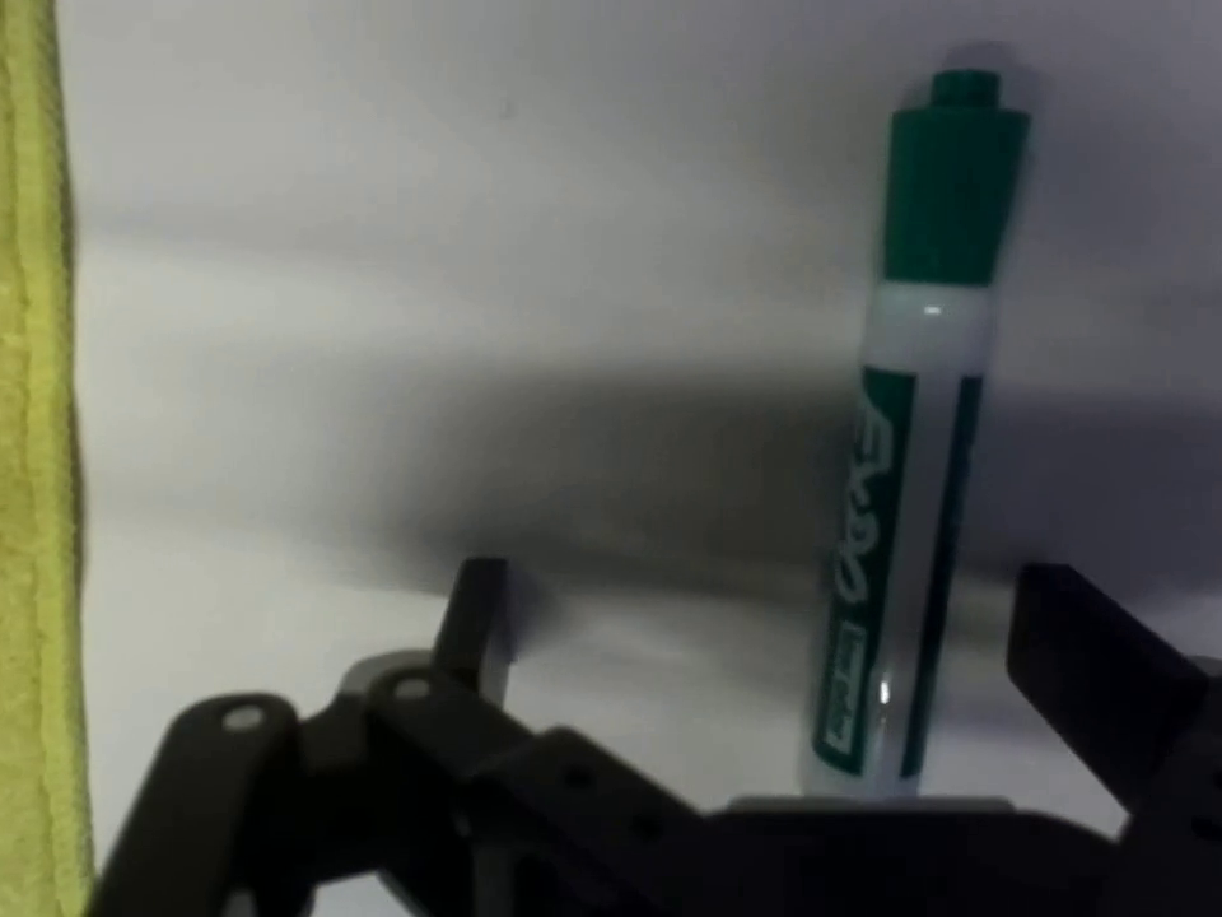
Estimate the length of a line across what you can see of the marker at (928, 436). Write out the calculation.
True size ≈ 1.7 cm
Edges: (854, 426), (972, 443)
Size in pixels = √((972 − 854)² + (443 − 426)²) = 119 px
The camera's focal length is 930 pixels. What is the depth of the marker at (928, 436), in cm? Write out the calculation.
Distance = focal length × true size ÷ size in pixels = 930 × 1.7 ÷ 119 = 13.3 cm
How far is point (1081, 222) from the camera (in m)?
0.14
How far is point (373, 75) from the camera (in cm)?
13.6
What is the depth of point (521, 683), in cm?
16.3
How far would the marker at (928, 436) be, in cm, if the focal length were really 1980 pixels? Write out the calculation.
Distance = focal length × true size ÷ size in pixels = 1980 × 1.7 ÷ 119 = 28.3 cm
